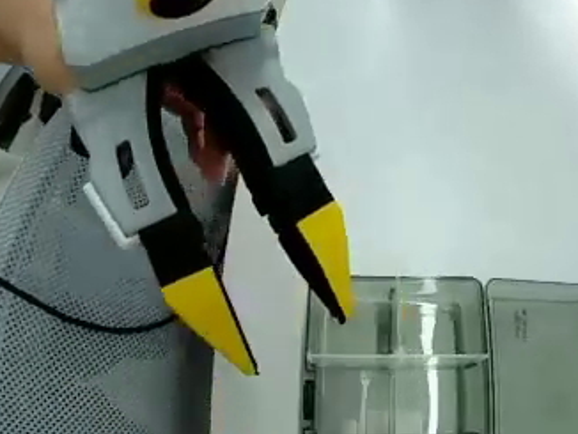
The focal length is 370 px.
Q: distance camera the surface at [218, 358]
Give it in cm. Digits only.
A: 27.3
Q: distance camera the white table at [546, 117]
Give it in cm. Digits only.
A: 33.9
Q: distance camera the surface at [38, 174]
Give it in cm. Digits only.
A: 21.8
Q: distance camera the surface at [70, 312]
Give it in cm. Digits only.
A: 22.5
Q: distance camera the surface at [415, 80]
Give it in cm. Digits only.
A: 38.9
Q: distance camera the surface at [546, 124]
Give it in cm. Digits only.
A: 33.4
